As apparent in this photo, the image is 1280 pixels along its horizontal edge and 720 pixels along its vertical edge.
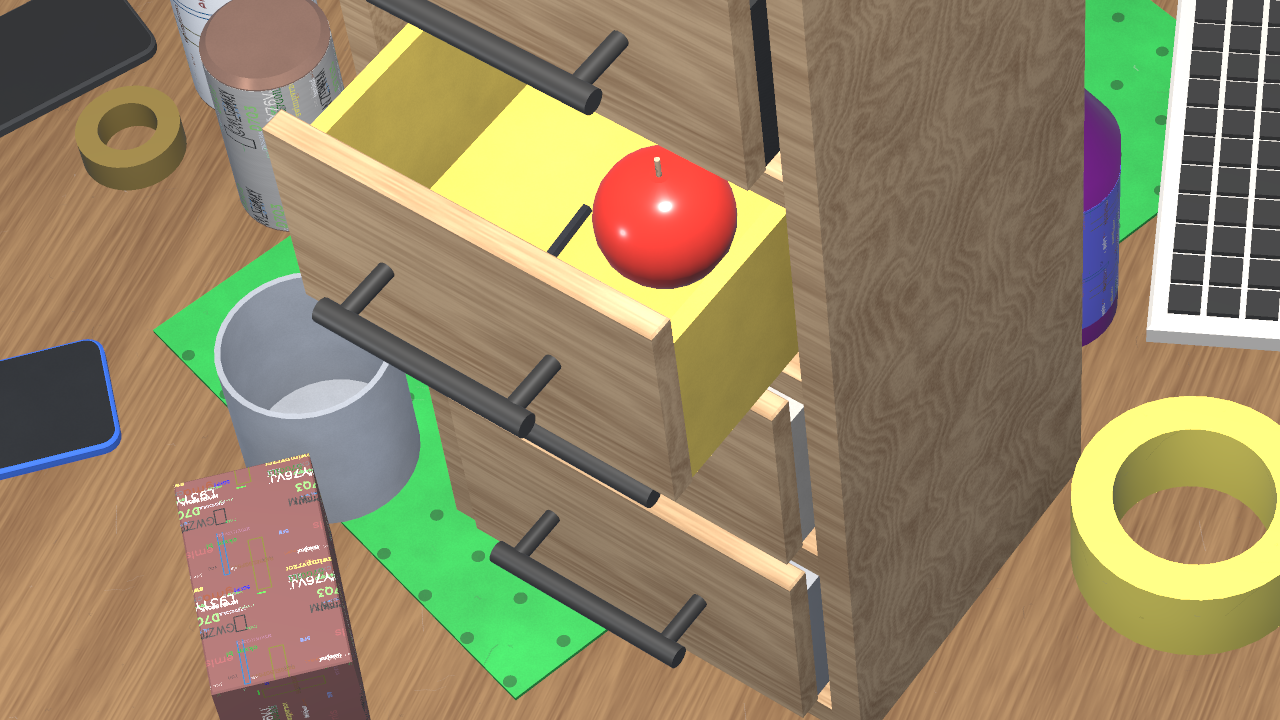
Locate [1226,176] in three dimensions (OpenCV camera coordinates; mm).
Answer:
(296, -93, 1902)

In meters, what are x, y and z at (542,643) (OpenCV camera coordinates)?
(-0.046, 0.135, 1.792)

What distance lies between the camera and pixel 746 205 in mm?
1581

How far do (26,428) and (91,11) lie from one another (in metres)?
0.277

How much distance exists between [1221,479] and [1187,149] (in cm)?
19.9

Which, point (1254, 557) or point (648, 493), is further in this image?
point (1254, 557)

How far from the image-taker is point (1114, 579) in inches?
68.37

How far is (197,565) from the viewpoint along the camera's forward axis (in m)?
1.753

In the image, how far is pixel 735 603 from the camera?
1691mm

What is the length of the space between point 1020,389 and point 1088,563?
10.3 centimetres

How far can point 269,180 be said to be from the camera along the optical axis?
1.915 meters

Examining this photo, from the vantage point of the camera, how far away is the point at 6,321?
6.360ft

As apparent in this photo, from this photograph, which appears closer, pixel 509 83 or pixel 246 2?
pixel 509 83

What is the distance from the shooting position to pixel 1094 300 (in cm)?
184.1

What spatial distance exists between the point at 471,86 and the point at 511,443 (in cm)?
19.9

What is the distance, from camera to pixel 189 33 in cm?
195.9
